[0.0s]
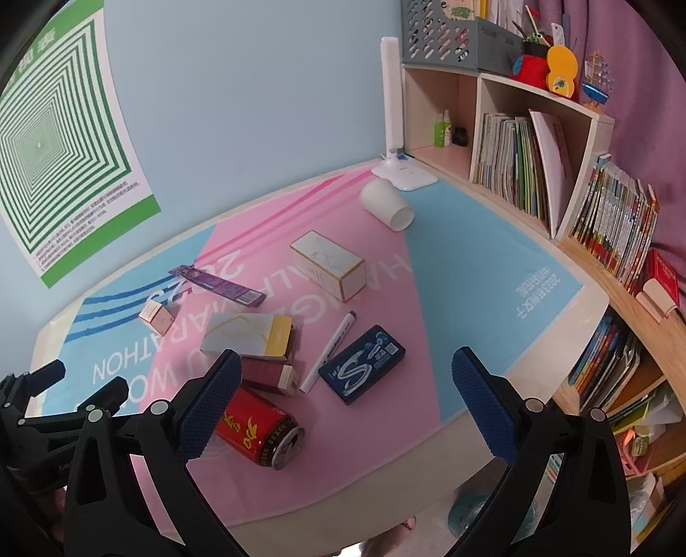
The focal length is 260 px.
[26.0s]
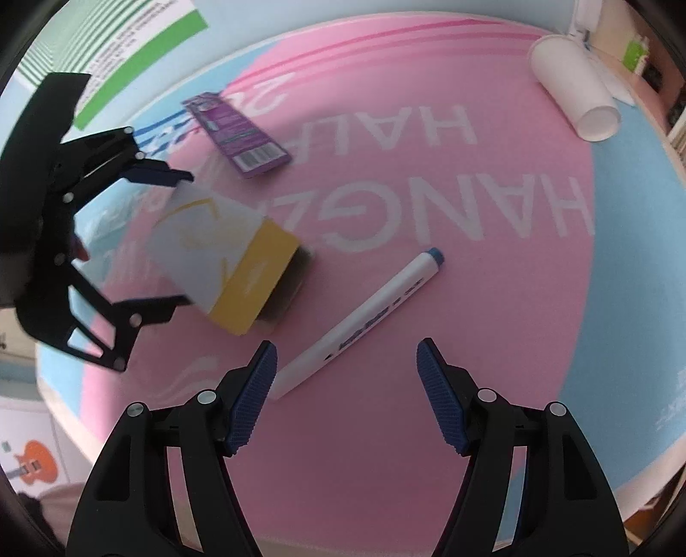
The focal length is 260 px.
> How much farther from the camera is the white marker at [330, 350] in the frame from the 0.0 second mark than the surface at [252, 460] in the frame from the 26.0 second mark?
18.3 cm
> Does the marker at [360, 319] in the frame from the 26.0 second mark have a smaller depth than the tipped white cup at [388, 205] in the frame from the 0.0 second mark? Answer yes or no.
Yes
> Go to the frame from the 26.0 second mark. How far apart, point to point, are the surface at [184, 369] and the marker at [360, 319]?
~13.2 cm
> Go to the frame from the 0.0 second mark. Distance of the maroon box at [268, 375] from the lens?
~27.1 cm
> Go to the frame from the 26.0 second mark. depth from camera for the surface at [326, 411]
~12.8 cm
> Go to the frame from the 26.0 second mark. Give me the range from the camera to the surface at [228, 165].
~19.5 cm
